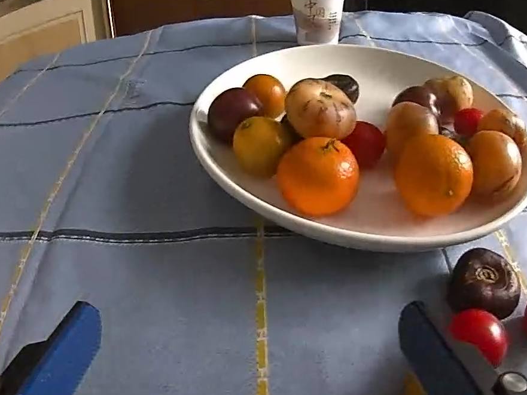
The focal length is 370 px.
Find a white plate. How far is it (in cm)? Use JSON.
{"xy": [375, 221], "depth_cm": 20.3}
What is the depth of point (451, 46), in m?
0.436
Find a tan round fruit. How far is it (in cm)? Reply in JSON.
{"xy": [494, 153], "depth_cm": 18.1}
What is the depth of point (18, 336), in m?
0.171
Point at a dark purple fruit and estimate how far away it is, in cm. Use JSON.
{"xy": [235, 105], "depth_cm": 24.0}
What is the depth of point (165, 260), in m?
0.207
